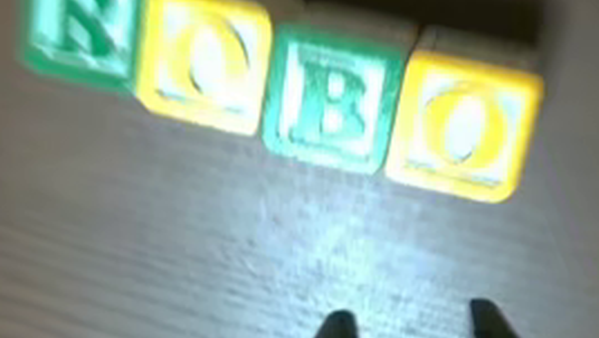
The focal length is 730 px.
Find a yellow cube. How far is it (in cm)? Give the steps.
Pixel: (468, 97)
Opposite edges: (449, 191), (479, 62)
Size in the image = √((479 − 449)² + (191 − 62)²) = 132 px
True size ≈ 3.0 cm
Depth = focal length × true size ÷ size in the image = 730 × 3.0 ÷ 132 = 16.6 cm
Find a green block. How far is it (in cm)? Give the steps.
Pixel: (334, 97)
Opposite edges: (318, 164), (342, 36)
Size in the image = √((342 − 318)² + (164 − 36)²) = 130 px
True size ≈ 3.1 cm
Depth = focal length × true size ÷ size in the image = 730 × 3.1 ÷ 130 = 17.4 cm
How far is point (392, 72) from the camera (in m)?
0.161
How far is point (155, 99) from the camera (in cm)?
17.1
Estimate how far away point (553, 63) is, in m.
0.186
